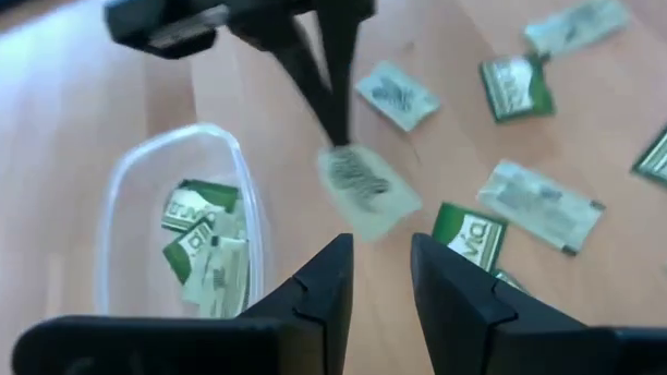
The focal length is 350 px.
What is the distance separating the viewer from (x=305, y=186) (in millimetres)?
251

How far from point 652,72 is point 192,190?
0.325 m

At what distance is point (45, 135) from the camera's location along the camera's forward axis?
0.341 meters

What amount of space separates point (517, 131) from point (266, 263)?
188mm

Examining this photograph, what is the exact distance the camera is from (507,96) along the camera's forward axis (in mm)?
242

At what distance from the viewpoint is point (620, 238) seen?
0.625 ft

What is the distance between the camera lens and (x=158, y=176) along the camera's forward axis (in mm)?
269

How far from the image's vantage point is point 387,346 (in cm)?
19.6

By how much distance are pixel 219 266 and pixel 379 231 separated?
115 mm

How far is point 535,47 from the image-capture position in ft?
0.831

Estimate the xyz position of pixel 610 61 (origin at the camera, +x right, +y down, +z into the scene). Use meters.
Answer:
(0.189, -0.086, 0.235)

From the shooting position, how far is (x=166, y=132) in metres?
0.305

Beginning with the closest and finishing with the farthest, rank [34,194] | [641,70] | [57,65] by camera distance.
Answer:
[641,70], [34,194], [57,65]

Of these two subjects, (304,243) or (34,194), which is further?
(34,194)

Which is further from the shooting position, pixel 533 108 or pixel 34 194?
pixel 34 194

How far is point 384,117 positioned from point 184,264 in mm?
172

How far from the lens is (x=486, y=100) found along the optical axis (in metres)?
0.245

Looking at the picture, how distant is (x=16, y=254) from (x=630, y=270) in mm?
430

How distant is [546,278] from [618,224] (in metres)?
0.052

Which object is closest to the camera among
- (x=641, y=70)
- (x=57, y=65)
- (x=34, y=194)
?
(x=641, y=70)

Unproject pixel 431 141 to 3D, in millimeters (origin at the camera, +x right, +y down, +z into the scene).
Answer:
(67, -32, 243)

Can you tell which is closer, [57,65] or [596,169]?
[596,169]

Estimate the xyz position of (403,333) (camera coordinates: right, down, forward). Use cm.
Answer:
(4.0, 8.2, 19.6)
